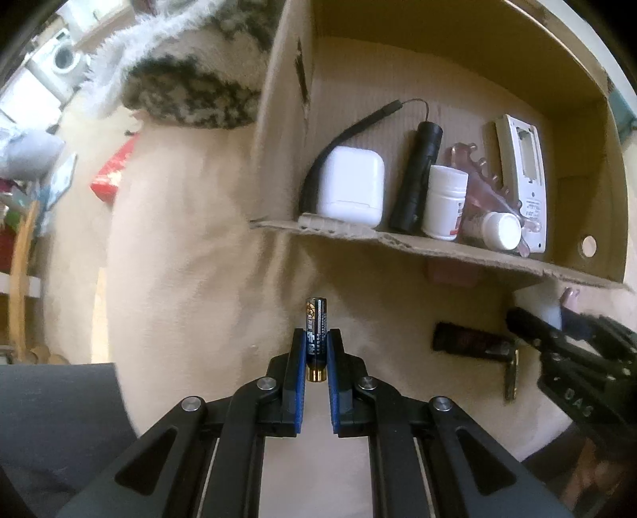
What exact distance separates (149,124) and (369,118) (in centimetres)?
21.9

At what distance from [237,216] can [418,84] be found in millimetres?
180

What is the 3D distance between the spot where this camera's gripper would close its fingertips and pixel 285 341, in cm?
2.4

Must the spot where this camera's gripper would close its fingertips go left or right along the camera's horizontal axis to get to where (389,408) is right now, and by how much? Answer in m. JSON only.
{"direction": "right", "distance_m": 0.023}

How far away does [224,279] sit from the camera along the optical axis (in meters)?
0.150

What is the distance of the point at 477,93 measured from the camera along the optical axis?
14.2cm

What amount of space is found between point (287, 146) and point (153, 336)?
0.152m

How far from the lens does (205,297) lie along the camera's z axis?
0.486 ft

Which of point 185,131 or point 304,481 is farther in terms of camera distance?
point 185,131

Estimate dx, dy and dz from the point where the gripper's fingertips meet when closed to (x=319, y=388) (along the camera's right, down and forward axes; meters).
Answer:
(0.002, 0.038, 0.009)

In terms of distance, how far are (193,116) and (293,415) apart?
232mm

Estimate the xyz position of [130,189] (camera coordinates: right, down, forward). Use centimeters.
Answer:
(-16.9, -7.4, 16.8)

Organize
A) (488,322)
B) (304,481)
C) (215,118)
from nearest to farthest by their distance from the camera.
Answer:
1. (304,481)
2. (488,322)
3. (215,118)

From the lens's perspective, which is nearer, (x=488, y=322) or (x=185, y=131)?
(x=488, y=322)

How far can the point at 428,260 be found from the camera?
15.1 centimetres

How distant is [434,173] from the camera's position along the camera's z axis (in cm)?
13.2

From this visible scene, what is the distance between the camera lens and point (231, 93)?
155 mm

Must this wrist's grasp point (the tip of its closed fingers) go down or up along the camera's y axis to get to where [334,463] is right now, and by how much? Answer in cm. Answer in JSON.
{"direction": "down", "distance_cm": 9.6}

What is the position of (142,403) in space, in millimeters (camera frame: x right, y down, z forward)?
(-133, 101, 133)

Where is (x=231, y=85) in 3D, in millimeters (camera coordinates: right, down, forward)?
(-67, -147, 146)

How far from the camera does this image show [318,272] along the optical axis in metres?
0.152

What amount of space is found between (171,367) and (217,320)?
0.051 m

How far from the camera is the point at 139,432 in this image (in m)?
0.127

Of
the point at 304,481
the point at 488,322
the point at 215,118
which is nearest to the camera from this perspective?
the point at 304,481

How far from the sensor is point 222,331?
5.69 inches

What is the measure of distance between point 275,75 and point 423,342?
0.162 m
